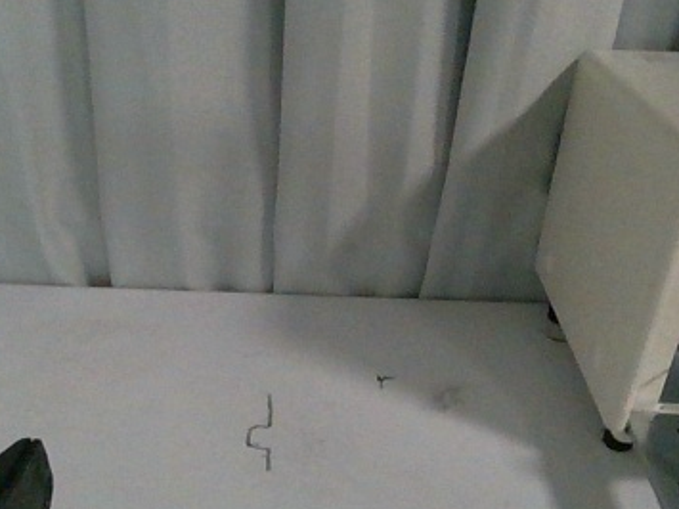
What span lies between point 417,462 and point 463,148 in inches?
8.60

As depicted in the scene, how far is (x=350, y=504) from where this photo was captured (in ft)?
1.426

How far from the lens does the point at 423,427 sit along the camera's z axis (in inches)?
19.54

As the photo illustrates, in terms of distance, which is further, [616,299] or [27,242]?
[27,242]

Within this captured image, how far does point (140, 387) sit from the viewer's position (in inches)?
20.09

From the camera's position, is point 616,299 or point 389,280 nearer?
point 616,299

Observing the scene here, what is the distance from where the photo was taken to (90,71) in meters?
0.509

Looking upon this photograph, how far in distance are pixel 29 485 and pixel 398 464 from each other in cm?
39.7

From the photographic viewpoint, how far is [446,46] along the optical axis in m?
0.517

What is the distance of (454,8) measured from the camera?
0.505m

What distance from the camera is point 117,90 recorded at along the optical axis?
1.691ft

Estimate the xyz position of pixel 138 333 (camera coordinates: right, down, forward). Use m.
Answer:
(-0.151, 0.060, 0.563)

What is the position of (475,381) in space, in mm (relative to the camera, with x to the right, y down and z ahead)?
(94, 90, 542)

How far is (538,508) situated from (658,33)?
0.324m

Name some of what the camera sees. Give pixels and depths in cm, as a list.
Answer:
- oven (626, 217): 44.1 cm

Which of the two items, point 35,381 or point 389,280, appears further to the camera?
point 389,280

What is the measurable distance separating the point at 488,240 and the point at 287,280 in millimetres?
158

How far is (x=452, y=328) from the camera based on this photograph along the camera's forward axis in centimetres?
59.8
